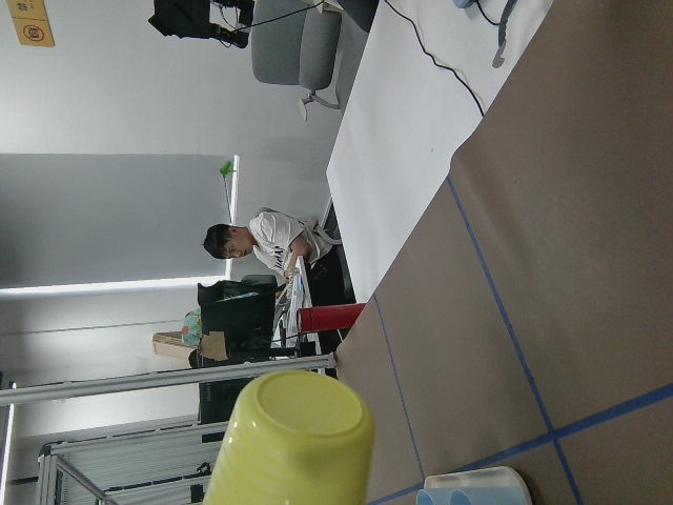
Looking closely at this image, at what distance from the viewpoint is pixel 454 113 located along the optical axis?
92.9cm

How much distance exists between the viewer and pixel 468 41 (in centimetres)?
87.3

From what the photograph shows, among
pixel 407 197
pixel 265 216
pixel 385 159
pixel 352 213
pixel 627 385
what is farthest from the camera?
pixel 265 216

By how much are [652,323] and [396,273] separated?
0.559m

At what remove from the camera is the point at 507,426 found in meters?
0.652

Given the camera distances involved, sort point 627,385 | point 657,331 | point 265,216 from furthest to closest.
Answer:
1. point 265,216
2. point 627,385
3. point 657,331

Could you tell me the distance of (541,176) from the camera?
1.859 ft

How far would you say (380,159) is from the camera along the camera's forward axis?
4.208 feet

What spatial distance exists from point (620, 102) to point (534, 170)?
13.1 centimetres

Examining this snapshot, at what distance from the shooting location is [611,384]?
487 mm

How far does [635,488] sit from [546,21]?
1.630 ft

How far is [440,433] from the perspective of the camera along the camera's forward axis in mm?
833

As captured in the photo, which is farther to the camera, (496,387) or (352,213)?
(352,213)

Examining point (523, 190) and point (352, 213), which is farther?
point (352, 213)

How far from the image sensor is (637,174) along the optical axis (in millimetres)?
447

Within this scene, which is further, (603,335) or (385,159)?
(385,159)

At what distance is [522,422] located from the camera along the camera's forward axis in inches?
24.51

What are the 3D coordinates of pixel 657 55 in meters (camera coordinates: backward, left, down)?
(-0.421, -0.279, -0.170)

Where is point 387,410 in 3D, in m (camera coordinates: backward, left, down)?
(-1.049, -0.107, 0.345)

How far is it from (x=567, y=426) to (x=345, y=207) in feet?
3.644

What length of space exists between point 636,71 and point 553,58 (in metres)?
0.114

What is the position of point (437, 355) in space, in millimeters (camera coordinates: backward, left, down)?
(-827, -170, 177)

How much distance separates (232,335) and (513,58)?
5.629 ft
